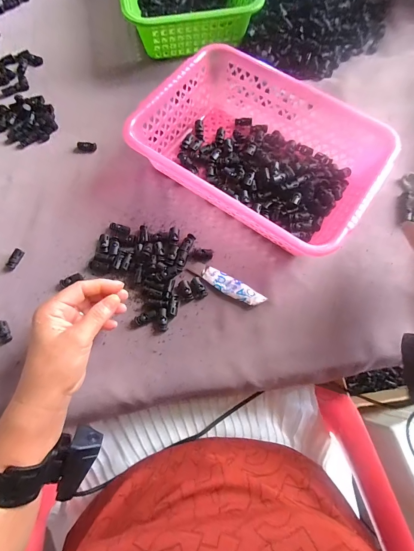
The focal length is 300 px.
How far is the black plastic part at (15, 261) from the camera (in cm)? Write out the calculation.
Edges: (21, 249), (6, 272)
Real size ≈ 3.6 cm
Size in the image = √((21 - 6)² + (272 - 249)²) = 27 px
Distance from the camera = focal length · real size / size in the image = 300 · 3.6 / 27 = 40.0 cm
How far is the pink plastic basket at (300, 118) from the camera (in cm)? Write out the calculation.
Edges: (164, 80), (366, 208)
Real size ≈ 33.5 cm
Size in the image = √((366 - 164)² + (208 - 80)²) = 239 px
Distance from the camera = focal length · real size / size in the image = 300 · 33.5 / 239 = 42.1 cm
